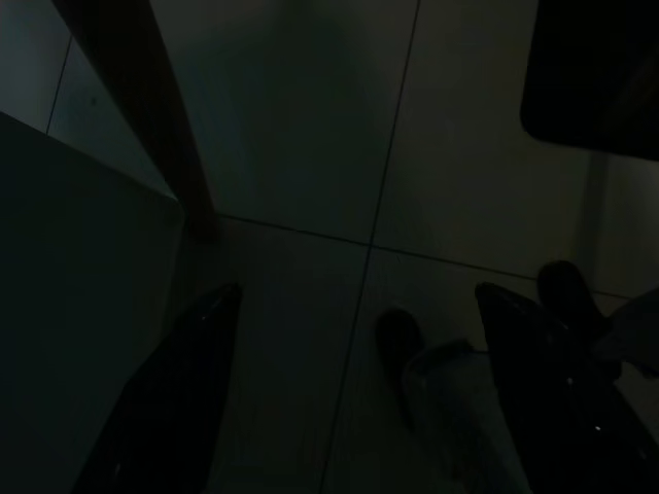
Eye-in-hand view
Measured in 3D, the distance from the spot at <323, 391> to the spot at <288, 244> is 22.8cm.
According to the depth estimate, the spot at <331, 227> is 64.4cm from the camera.
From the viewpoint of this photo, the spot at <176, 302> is 63.1cm away.
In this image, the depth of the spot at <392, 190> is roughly 64.8cm.
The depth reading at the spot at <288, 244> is 64.2cm.
